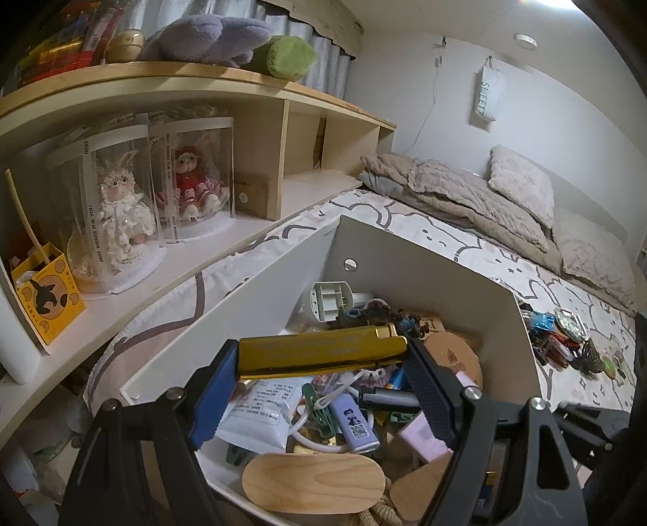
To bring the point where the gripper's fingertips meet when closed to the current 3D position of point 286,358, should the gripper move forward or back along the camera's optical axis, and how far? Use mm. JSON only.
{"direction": "back", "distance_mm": 25}

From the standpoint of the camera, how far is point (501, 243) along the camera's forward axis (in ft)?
2.51

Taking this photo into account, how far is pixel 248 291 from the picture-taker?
17.7 centimetres

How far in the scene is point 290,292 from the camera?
10.31 inches

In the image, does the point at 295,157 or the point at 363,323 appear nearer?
the point at 363,323

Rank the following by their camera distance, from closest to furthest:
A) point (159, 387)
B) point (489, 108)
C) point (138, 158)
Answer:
point (159, 387) < point (138, 158) < point (489, 108)

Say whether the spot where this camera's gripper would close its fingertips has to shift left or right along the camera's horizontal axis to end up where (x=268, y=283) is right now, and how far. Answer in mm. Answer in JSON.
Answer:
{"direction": "left", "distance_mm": 43}

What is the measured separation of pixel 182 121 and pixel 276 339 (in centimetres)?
36.7

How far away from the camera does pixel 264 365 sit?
104 millimetres

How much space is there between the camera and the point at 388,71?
3.181 feet

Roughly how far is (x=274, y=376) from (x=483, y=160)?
141.0 centimetres

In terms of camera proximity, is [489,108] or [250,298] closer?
[250,298]

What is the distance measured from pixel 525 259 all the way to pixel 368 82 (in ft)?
3.90

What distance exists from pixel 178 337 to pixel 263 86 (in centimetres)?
36.9

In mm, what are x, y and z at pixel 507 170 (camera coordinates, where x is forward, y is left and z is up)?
(801, -834, 479)

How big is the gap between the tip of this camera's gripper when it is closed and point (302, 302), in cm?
16.4

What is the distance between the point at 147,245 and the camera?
1.039 ft

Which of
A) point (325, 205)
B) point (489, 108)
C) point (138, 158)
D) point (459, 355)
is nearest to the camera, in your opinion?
point (459, 355)

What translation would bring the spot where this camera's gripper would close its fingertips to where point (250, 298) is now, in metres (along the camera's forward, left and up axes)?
(0.053, 0.053, 0.018)

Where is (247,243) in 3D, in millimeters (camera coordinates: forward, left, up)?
(424, 129, 60)

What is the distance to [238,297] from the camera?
0.547 feet

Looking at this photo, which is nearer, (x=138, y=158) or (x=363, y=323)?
(x=363, y=323)

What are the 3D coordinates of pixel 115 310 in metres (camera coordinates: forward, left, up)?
(0.237, 0.263, -0.043)

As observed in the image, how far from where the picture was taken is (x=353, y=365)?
4.08 inches

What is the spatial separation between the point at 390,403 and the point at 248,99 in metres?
0.48

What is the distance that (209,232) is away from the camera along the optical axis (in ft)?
1.37

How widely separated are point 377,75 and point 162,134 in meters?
1.28
